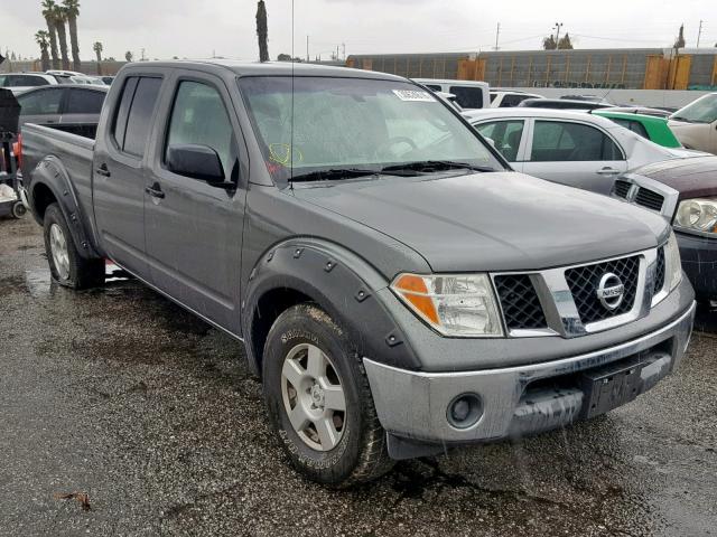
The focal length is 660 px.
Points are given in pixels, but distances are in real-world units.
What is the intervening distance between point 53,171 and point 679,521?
4731 millimetres

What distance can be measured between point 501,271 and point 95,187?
10.5 feet

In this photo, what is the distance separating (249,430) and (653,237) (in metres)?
2.06

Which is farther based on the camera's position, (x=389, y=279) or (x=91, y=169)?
(x=91, y=169)

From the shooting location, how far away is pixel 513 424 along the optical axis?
7.60 feet

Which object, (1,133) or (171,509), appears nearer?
(171,509)

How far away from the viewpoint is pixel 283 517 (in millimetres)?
2578

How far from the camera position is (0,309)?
16.6 ft

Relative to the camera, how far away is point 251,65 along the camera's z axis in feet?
11.9

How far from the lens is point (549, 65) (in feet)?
127

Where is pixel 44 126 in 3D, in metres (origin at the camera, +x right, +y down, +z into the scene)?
(-2.70, -1.22, 5.71)

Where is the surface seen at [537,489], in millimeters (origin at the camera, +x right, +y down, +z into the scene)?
(757, 938, 2814)

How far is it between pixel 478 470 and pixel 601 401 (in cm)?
72

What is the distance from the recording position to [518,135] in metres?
6.92

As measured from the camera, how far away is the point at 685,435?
10.8 ft

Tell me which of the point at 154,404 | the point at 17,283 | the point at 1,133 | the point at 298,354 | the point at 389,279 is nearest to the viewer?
the point at 389,279

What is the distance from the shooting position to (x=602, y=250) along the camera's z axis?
8.33ft

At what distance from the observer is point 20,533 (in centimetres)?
246

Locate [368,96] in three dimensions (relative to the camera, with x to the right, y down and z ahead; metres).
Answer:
(0.05, -0.95, 3.68)

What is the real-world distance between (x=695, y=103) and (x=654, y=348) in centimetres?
1123

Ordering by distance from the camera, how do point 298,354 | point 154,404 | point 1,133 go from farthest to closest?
point 1,133
point 154,404
point 298,354

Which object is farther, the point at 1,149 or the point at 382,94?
the point at 1,149

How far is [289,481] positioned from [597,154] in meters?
5.46
